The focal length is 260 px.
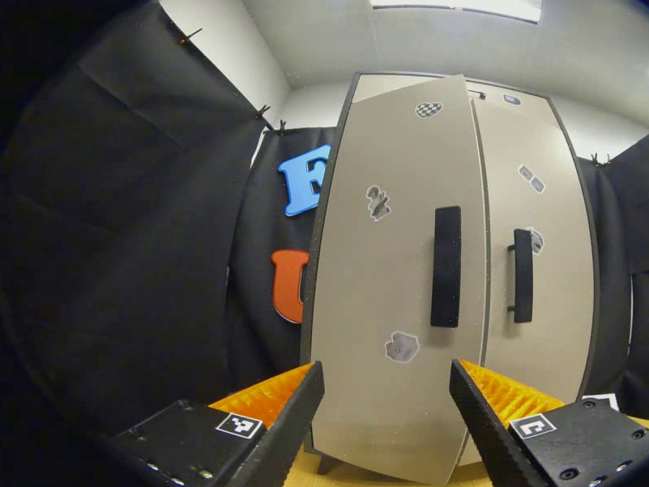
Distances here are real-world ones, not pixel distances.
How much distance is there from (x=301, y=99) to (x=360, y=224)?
6.084ft

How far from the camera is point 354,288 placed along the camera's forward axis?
0.340m

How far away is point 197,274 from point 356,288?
0.623 metres

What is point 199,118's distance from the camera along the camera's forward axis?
704mm

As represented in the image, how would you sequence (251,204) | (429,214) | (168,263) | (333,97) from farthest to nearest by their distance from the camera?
1. (333,97)
2. (251,204)
3. (168,263)
4. (429,214)

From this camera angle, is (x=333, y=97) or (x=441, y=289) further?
(x=333, y=97)

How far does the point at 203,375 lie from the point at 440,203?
88.9 cm

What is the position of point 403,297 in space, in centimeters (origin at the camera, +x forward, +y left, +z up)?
(30.0, -9.4, -7.6)

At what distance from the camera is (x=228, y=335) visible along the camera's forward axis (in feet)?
2.775

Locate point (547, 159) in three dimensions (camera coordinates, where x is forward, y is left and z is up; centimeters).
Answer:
(31.5, -38.7, 18.5)

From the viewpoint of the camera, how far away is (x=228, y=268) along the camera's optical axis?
2.950ft

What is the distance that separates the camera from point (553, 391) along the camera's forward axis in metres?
0.213

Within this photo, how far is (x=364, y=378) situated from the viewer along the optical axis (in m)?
0.292

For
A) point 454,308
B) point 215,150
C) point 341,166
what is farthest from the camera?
point 215,150

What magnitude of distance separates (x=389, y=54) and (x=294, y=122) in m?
0.911

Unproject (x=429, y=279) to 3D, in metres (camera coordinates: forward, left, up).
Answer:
(0.287, -0.123, -0.050)

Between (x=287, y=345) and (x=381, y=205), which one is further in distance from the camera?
(x=287, y=345)

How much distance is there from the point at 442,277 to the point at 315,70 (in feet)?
6.839

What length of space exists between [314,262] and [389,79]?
49.3 cm

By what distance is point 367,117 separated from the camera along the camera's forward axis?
0.431 m

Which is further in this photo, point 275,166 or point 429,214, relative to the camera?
point 275,166

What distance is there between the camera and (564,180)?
11.78 inches

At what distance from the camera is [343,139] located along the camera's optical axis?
0.434 m
